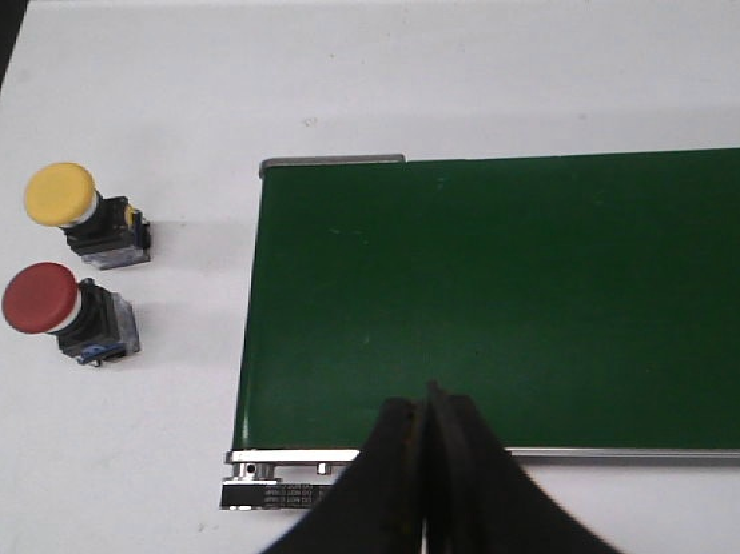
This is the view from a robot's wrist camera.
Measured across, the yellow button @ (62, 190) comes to 36 mm.
